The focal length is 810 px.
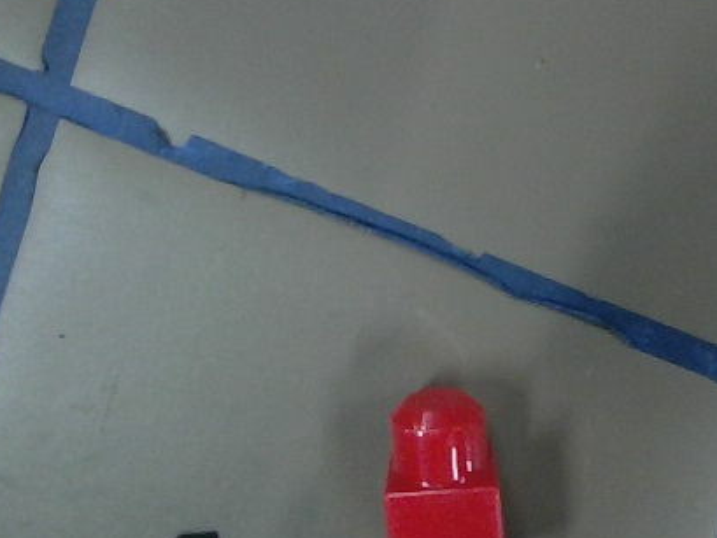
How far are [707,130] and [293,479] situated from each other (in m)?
0.156

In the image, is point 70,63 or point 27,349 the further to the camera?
point 27,349

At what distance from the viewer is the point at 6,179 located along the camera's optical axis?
0.777 feet

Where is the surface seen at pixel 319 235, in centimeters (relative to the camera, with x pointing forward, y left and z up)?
(23.2, 1.1, 0.9)

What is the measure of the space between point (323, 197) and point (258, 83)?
3.6cm

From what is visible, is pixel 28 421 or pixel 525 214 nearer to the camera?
pixel 525 214

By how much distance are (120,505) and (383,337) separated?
9.9 cm

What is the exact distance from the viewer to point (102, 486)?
0.257 metres

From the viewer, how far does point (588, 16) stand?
21.0 cm

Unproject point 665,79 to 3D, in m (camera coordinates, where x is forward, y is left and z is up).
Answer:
(0.211, -0.081, 0.050)

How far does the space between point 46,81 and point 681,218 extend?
0.179 m

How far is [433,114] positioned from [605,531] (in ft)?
0.443

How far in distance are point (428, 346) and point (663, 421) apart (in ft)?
0.237

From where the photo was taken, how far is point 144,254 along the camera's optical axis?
23.8 centimetres

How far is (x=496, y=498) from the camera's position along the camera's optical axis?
21.2 centimetres

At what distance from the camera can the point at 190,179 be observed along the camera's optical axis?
9.12 inches

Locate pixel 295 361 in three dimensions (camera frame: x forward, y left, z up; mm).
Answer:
(241, 18, -27)

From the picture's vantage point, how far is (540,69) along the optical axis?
0.214m

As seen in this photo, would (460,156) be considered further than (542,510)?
No

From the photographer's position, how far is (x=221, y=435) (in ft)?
0.817

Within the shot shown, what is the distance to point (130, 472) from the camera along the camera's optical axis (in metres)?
0.255
